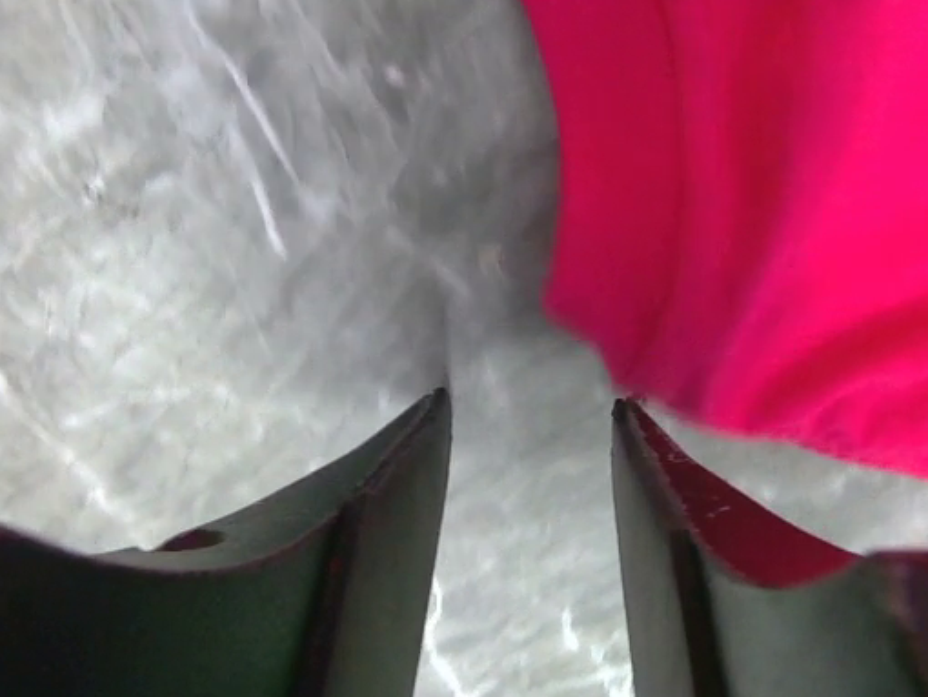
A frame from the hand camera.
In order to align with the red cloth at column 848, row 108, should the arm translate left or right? Right.
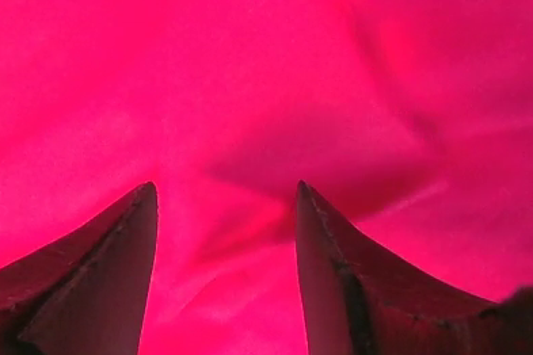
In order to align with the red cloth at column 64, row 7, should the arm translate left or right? Left.
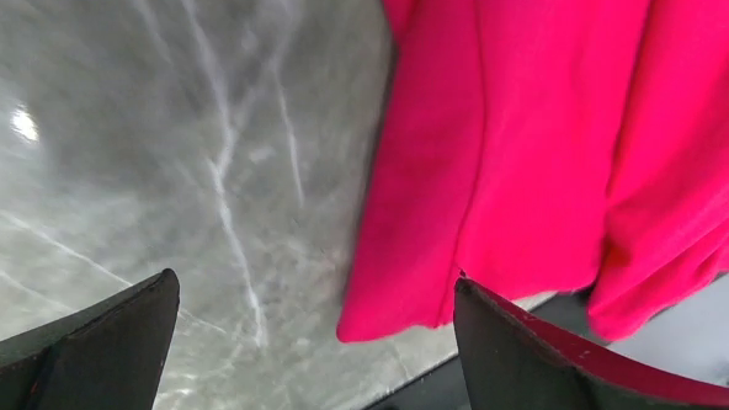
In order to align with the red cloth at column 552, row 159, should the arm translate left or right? Right.
